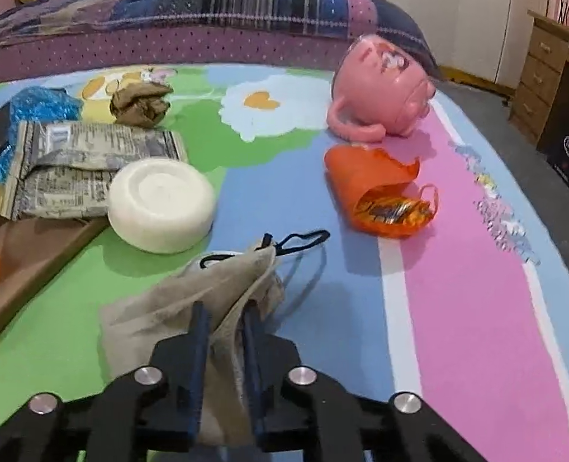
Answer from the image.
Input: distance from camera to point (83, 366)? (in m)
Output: 0.123 m.
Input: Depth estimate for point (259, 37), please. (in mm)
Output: About 896 mm.
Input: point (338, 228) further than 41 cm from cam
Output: no
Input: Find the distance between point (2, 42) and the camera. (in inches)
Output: Close to 33.3 in.
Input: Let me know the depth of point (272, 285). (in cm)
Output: I'd estimate 14.1 cm.
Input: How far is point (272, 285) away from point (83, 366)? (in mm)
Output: Around 91 mm.
